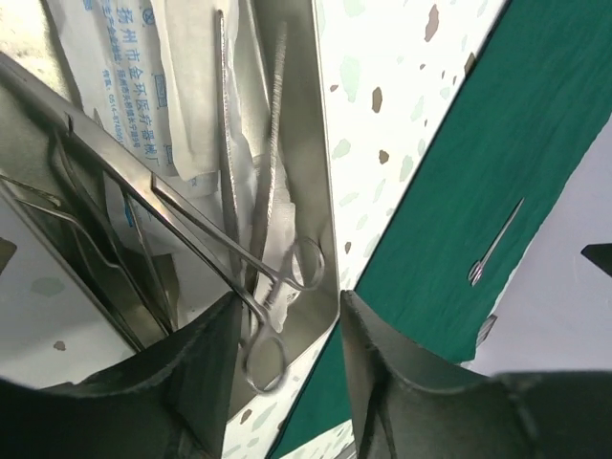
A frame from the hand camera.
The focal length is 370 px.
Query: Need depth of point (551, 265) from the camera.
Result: 80.2 cm
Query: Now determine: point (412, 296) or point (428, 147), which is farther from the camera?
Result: Point (412, 296)
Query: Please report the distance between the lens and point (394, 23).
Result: 17.0 cm
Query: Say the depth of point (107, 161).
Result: 10.0 cm
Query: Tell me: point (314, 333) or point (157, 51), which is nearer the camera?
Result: Point (157, 51)
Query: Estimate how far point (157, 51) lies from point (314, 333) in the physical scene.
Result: 14.7 cm
